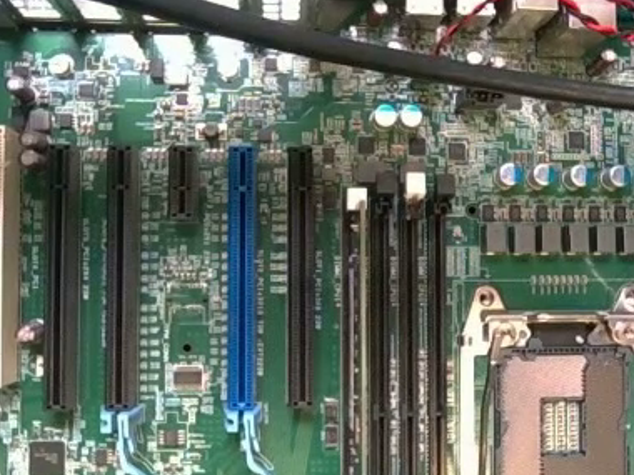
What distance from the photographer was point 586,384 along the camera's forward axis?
9.34 inches

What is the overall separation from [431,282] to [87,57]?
147 mm

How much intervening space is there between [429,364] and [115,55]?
158 mm

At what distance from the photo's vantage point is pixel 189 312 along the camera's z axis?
23.4 cm

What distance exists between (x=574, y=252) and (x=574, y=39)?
76mm

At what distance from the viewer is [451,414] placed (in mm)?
235

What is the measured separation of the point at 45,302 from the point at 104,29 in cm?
9.9

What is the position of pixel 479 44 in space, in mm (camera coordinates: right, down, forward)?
(61, -72, 245)

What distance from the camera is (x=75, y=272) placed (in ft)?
0.757

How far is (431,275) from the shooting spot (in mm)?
235

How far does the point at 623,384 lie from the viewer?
0.238 m

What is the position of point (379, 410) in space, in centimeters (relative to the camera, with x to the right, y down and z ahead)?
(2.2, 6.2, 23.0)

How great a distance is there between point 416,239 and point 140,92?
0.112 meters

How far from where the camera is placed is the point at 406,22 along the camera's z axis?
0.780 ft

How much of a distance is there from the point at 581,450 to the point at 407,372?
0.238 feet

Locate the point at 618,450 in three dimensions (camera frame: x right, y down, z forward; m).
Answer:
(0.112, 0.079, 0.236)

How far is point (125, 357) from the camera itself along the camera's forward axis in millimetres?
226

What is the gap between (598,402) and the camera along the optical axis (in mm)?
237
